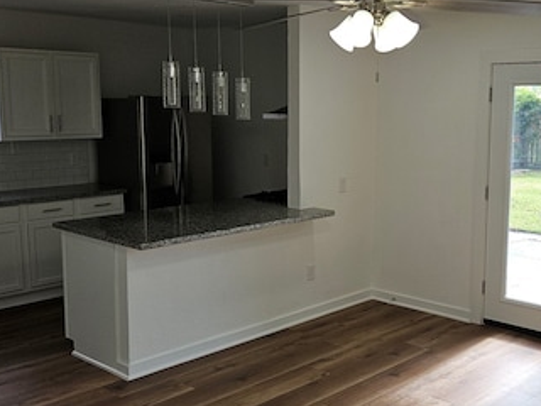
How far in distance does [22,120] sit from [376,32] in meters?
3.79

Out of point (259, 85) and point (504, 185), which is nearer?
point (504, 185)

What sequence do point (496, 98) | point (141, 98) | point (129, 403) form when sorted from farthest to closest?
point (141, 98) > point (496, 98) > point (129, 403)

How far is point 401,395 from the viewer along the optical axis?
3.93 meters

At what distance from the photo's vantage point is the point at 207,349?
15.1ft

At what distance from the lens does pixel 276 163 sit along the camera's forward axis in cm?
672

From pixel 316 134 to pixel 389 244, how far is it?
1.18 m

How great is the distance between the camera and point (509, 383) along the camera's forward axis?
13.2 feet

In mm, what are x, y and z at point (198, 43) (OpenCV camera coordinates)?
(-716, -1626, 7082)

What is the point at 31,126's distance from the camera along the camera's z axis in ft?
18.9

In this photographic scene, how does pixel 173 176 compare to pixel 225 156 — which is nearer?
pixel 173 176

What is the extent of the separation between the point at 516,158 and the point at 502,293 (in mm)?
1010

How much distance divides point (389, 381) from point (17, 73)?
3.76 meters

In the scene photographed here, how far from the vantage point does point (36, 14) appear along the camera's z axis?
235 inches

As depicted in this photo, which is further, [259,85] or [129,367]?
[259,85]

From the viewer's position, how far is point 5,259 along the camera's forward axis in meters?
5.55

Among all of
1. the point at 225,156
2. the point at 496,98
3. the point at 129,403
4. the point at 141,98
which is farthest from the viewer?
the point at 225,156

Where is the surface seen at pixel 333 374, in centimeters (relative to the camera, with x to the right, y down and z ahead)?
(40, 106, 424)

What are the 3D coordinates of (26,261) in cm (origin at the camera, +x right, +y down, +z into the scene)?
(-191, 46, 566)

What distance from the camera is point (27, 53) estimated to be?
18.6 feet

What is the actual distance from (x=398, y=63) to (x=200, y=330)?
254cm

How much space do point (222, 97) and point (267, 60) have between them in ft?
10.6

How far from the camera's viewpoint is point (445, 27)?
498cm
